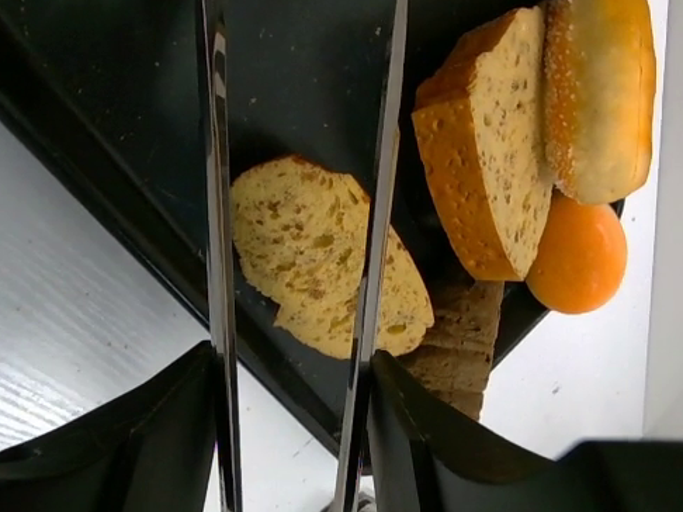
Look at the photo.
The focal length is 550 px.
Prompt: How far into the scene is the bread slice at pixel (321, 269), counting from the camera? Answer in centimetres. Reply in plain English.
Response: 21.1 centimeters or so.

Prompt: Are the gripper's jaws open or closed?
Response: Open

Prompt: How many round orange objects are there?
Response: There is one round orange object.

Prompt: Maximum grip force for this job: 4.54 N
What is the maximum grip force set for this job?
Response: The maximum grip force is 4.54 N.

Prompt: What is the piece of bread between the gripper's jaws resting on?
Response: A dark tray

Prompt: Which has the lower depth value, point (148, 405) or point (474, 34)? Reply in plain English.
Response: Point (148, 405) is closest.

